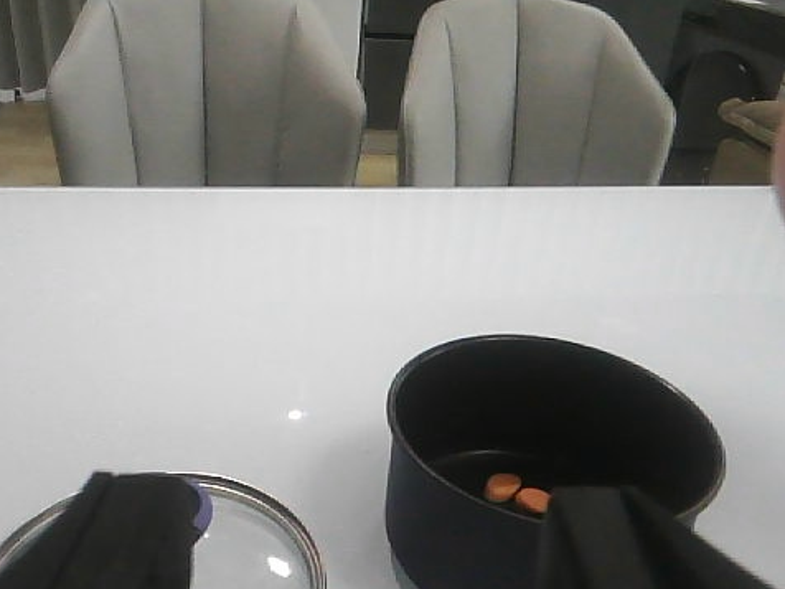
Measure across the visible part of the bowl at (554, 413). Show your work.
Real size: about 17.3 cm
Edges: (402, 566), (641, 366)
Apparent size = sqrt((641 - 402)^2 + (566 - 366)^2) = 312 px
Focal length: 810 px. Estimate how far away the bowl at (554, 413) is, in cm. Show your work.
Distance = focal length * real size / apparent size = 810 * 17.3 / 312 = 44.9 cm
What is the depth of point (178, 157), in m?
1.322
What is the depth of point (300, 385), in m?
0.582
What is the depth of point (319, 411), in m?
0.555
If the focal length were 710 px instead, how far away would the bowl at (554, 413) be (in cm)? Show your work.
Distance = focal length * real size / apparent size = 710 * 17.3 / 312 = 39.4 cm
